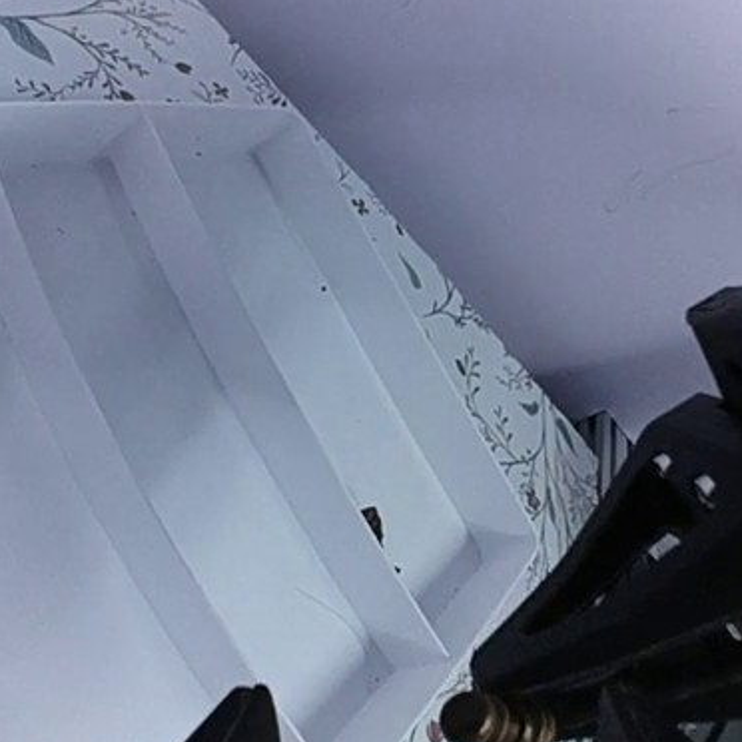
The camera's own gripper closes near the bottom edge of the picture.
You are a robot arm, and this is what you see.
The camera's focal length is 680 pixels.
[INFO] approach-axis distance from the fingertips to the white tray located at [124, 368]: 0.15 m
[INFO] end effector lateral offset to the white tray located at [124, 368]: left 0.12 m
